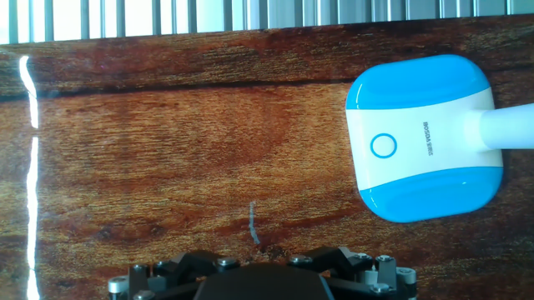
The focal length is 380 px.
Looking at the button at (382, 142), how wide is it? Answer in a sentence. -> The true width of the button at (382, 142) is 27 mm.
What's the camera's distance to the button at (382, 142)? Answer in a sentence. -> The picture puts the button at (382, 142) at a depth of 398 mm.
